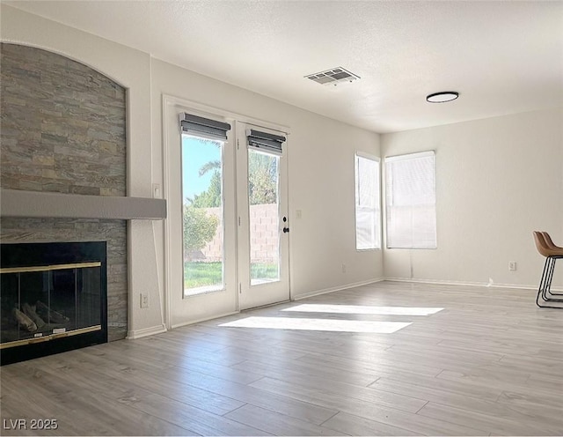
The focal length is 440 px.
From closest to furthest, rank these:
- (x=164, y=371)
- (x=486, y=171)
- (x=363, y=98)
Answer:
1. (x=164, y=371)
2. (x=363, y=98)
3. (x=486, y=171)

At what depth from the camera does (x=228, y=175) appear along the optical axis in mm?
4727

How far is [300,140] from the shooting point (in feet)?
19.2

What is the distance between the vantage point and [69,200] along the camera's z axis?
3.15 metres

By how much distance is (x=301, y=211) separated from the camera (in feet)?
19.1

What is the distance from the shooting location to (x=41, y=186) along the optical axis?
325 cm

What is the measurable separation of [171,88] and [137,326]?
2.21 meters

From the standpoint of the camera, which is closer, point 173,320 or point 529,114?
point 173,320

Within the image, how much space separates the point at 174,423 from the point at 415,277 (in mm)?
5923

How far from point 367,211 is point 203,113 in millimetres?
3708

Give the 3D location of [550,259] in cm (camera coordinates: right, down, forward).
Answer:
(359, 55, 592)

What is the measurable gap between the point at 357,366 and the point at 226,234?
7.38ft

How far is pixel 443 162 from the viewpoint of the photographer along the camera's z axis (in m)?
7.03

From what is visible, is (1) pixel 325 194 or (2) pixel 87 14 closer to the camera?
(2) pixel 87 14

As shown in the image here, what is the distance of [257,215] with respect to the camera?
16.9 ft

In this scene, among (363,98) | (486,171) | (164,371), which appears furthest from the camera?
(486,171)

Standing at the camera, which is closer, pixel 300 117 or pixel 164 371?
pixel 164 371

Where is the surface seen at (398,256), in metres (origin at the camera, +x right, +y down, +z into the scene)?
(1.97, 0.65, 7.50)

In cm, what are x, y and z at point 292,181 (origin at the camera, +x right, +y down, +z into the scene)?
(14, -47, 568)

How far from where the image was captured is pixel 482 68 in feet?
14.7

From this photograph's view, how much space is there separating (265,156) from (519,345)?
3.27 m

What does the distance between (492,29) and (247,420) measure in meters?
3.44

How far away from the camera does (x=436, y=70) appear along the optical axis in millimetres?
4543
